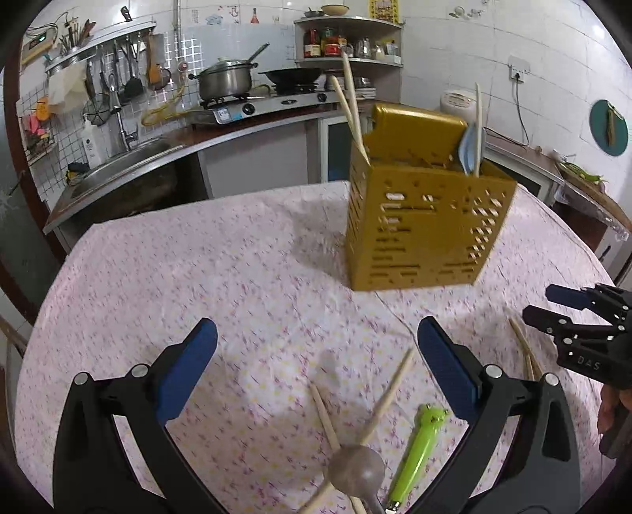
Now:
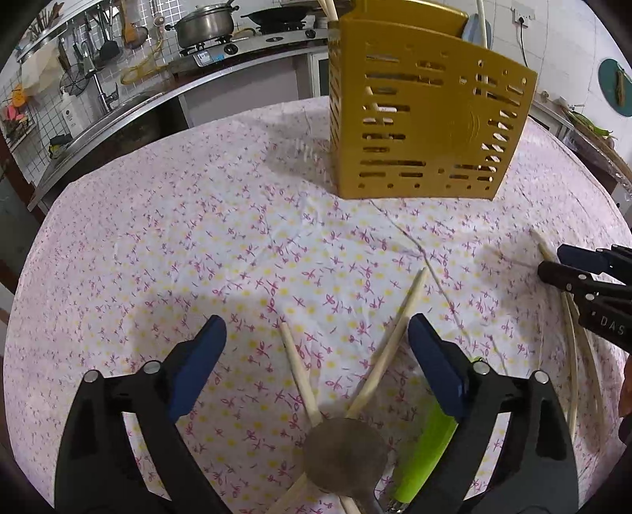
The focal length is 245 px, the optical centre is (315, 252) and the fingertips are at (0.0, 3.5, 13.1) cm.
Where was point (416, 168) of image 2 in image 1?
[412, 269]
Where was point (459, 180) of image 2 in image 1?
[446, 274]
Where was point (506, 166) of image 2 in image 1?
[485, 258]
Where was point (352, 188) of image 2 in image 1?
[363, 283]
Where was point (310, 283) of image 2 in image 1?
[332, 357]
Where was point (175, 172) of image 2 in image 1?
[213, 250]
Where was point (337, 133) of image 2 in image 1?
[354, 243]
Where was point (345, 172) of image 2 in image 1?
[358, 273]
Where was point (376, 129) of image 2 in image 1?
[384, 244]
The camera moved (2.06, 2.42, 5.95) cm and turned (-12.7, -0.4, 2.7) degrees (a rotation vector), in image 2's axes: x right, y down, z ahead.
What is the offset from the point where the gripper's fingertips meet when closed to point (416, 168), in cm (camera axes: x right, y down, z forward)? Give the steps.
Same point in image 1: (412, 269)
Lens distortion: too large to triangulate
Depth ≈ 16.0 cm
Right of the camera ≈ 7.3 cm
Down from the camera ≈ -6.1 cm
Offset = (right, down, depth) - fingertips = (7.3, -6.1, 16.0) - (0.0, 3.5, 13.1) = (7.3, -9.6, 2.9) cm
Would the fingertips close on that exact spot? no
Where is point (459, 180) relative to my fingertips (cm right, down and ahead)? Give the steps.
Same point in image 1: (446, 274)
Lens distortion: too large to triangulate
Depth ≈ 16.7 cm
Right of the camera ≈ 11.6 cm
Down from the camera ≈ -5.8 cm
Offset = (right, down, depth) - fingertips = (11.6, -5.8, 16.7) - (0.0, 3.5, 13.1) = (11.6, -9.3, 3.6) cm
Would the fingertips close on that exact spot? no
